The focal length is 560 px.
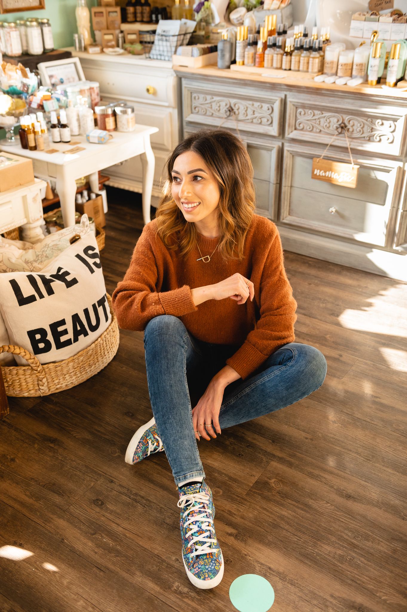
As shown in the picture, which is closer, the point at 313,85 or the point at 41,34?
the point at 313,85

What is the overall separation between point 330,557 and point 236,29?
8.24 feet

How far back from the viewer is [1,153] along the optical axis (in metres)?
2.34

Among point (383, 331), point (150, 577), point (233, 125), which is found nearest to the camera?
point (150, 577)

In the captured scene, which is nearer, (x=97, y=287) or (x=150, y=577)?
(x=150, y=577)

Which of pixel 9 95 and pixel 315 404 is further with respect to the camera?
pixel 9 95

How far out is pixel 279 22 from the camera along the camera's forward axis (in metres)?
2.82

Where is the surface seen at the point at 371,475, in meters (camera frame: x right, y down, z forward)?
(0.49, 0.49, 1.64)

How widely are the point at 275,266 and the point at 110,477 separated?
2.54ft

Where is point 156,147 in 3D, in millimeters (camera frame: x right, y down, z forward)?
(-277, -924, 3266)

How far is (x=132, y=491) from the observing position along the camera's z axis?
1.58m

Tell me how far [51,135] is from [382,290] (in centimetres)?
172

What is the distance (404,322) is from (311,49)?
135cm

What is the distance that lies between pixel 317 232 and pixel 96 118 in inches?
50.3

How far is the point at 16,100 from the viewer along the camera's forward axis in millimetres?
2549

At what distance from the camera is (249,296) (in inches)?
60.7

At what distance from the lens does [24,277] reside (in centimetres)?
183

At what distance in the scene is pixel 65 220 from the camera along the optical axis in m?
2.55

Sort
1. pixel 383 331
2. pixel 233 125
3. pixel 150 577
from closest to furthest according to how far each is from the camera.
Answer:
pixel 150 577 < pixel 383 331 < pixel 233 125

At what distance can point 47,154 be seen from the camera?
8.10 feet

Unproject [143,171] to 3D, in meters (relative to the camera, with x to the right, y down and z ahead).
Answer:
(-0.32, -0.72, 2.98)

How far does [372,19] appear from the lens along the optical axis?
2.56m

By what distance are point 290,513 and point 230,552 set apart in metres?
0.21
